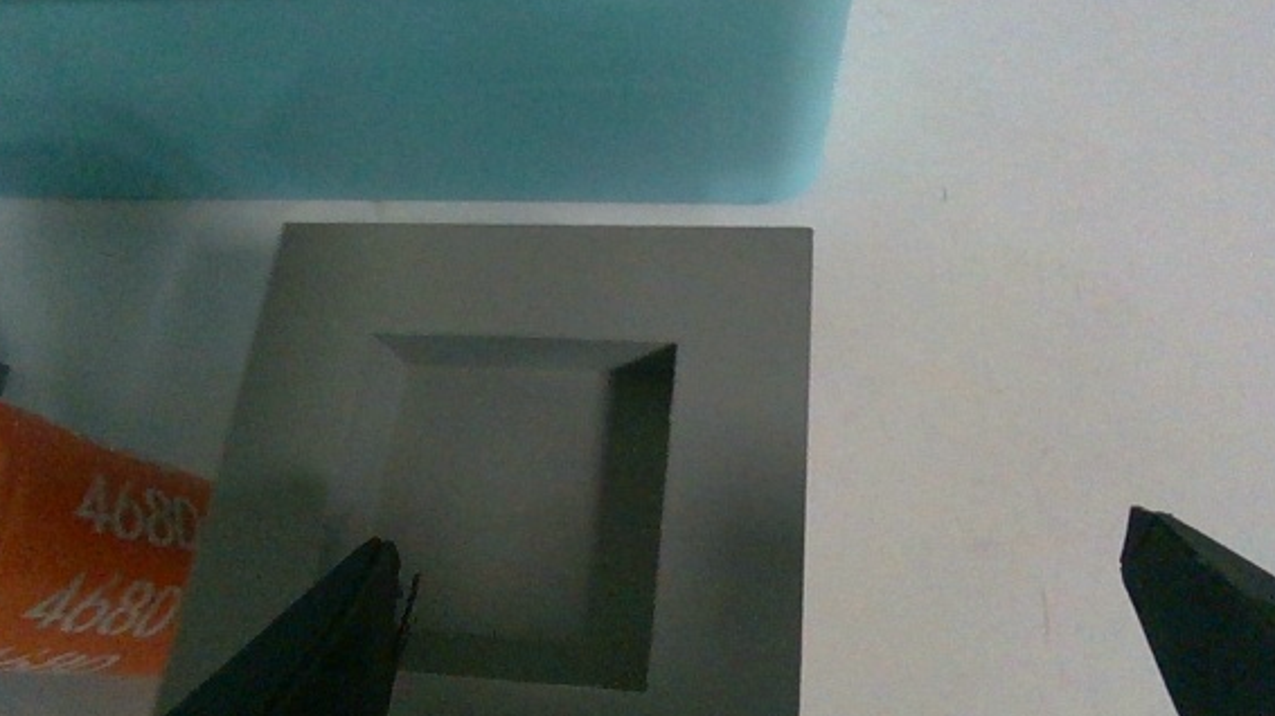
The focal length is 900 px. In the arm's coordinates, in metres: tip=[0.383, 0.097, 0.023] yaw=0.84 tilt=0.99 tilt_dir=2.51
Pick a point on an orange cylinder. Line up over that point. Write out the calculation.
Orange cylinder: pixel (55, 550)
Where the gripper would land: (734, 590)
Error right in the image ≈ -0.112 m
Error up in the image ≈ 0.010 m
Image right, in the arm's axes = (cos(yaw), sin(yaw)) = (cos(0.84), sin(0.84)) = (0.667, 0.745)
Image up, in the arm's axes = (-sin(yaw), cos(yaw)) = (-0.745, 0.667)
Move = error right * image right + error up * image up = -0.112 * (0.667, 0.745) + 0.010 * (-0.745, 0.667) = (-0.082, -0.077) m
Target = tip + move = (0.383, 0.097) + (-0.082, -0.077) = (0.301, 0.020) m
Distance to move = sqrt((-0.082)^2 + (-0.077)^2) = 0.112 m
Already lined up (within 0.02 m)? 0.112 >= 0.02, so no
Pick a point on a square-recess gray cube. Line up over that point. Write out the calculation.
Square-recess gray cube: pixel (521, 473)
Where the gripper would land: (734, 590)
Error right in the image ≈ -0.033 m
Error up in the image ≈ 0.020 m
Image right, in the arm's axes = (cos(yaw), sin(yaw)) = (cos(0.84), sin(0.84)) = (0.667, 0.745)
Image up, in the arm's axes = (-sin(yaw), cos(yaw)) = (-0.745, 0.667)
Move = error right * image right + error up * image up = -0.033 * (0.667, 0.745) + 0.020 * (-0.745, 0.667) = (-0.037, -0.011) m
Target = tip + move = (0.383, 0.097) + (-0.037, -0.011) = (0.346, 0.086) m
Distance to move = sqrt((-0.037)^2 + (-0.011)^2) = 0.039 m
Already lined up (within 0.02 m)? 0.039 >= 0.02, so no
